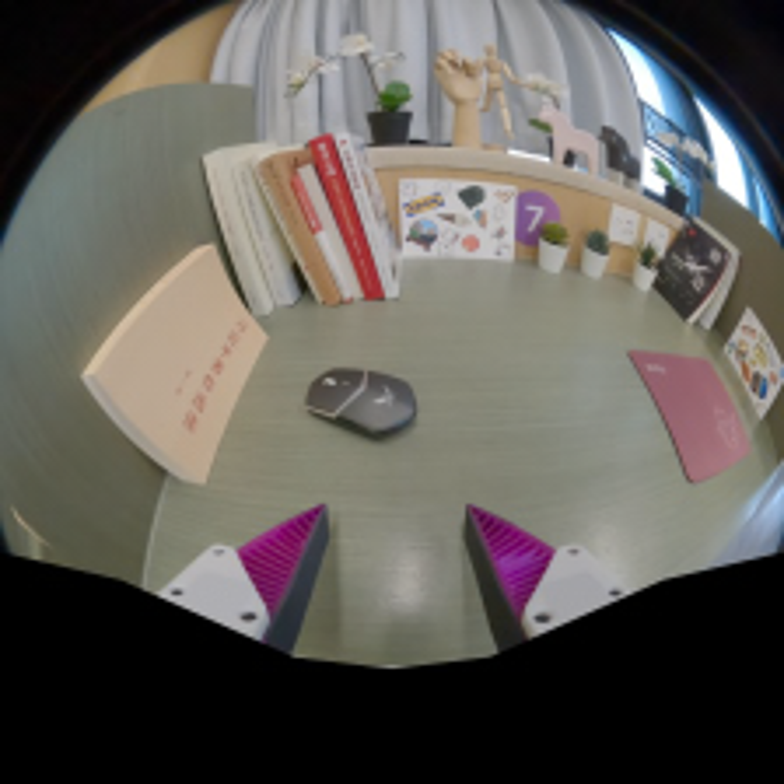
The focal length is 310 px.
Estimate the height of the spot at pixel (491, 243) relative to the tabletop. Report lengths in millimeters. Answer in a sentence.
It's 32 millimetres up.
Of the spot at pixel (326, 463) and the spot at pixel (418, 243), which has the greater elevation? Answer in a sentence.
The spot at pixel (418, 243) is higher.
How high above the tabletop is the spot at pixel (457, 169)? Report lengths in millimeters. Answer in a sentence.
Its height is 169 millimetres.
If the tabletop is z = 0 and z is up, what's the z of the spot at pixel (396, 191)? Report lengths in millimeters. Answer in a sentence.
It's 127 millimetres up.
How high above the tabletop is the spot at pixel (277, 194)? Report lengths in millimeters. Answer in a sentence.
Its height is 176 millimetres.
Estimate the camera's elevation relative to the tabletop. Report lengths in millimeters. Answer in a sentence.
It's 224 millimetres up.
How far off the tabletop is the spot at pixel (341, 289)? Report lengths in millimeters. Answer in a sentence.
It's 25 millimetres up.
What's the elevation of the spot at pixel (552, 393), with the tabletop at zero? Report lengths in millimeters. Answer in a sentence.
Its height is 0 millimetres.
